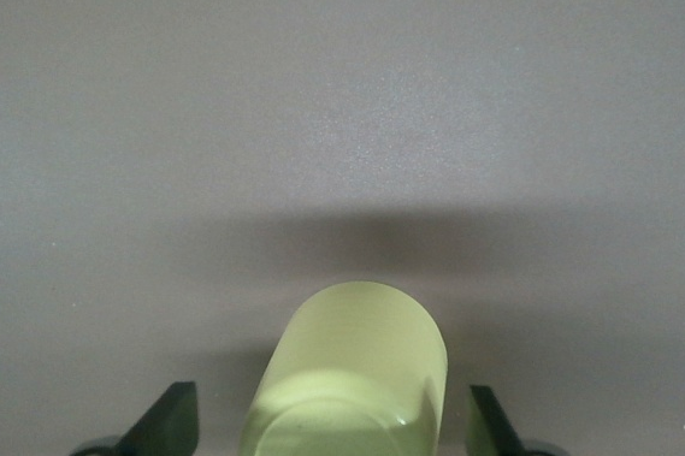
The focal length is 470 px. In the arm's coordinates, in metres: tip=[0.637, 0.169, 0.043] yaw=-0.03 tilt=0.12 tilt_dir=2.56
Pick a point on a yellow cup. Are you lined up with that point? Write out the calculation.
Yellow cup: pixel (346, 406)
Going straight down, the gripper lands at: (337, 397)
Error right in the image ≈ 0.009 m
Error up in the image ≈ 0.014 m
Image right, in the arm's axes = (cos(yaw), sin(yaw)) = (cos(-0.03), sin(-0.03)) = (1.000, -0.030)
Image up, in the arm's axes = (-sin(yaw), cos(yaw)) = (0.030, 1.000)
Move = error right × image right + error up × image up = 0.009 × (1.000, -0.030) + 0.014 × (0.030, 1.000) = (0.009, 0.014) m
Target = tip + move = (0.637, 0.169) + (0.009, 0.014) = (0.646, 0.183) m
Distance to move = √(0.009² + 0.014²) = 0.017 m
Lined up (within 0.02 m)? 0.017 < 0.02, so yes
